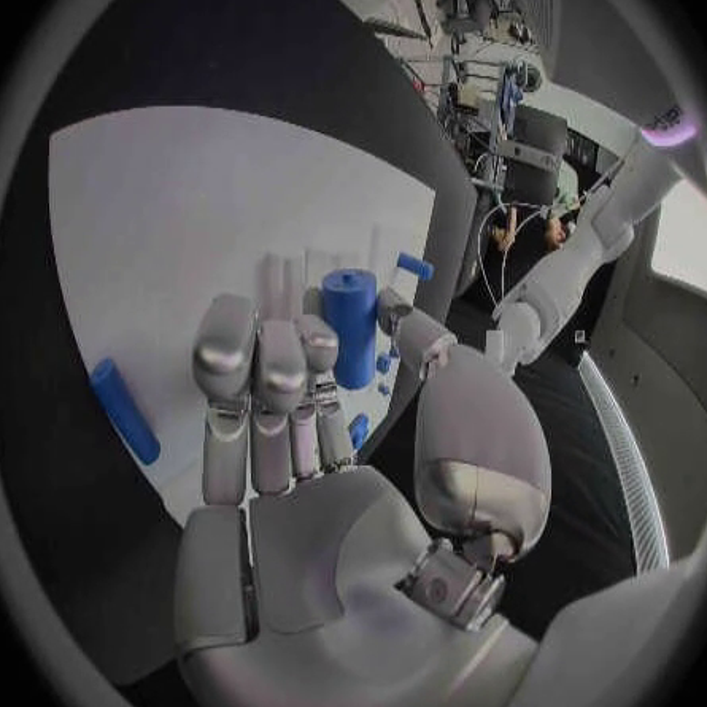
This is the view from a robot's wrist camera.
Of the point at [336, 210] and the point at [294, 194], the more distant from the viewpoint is the point at [336, 210].
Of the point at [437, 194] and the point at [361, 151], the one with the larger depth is the point at [437, 194].
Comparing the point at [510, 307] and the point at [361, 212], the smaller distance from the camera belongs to the point at [361, 212].
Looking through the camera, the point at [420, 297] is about 380 mm away.
